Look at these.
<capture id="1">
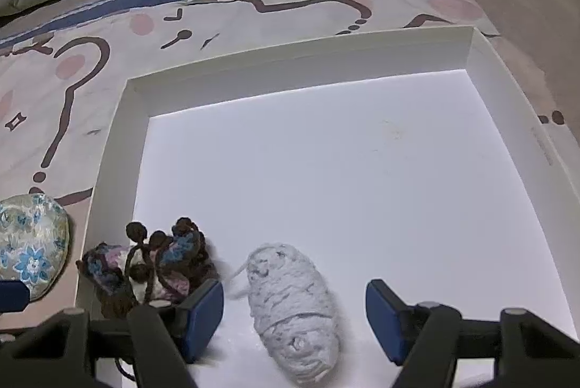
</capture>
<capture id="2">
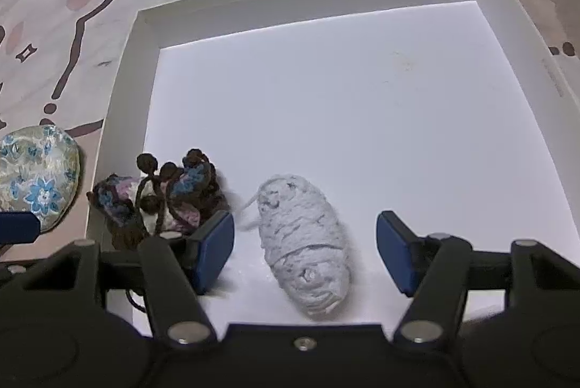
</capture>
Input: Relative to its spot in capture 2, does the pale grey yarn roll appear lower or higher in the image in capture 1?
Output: Lower
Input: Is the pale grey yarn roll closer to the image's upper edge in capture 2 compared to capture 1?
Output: Yes
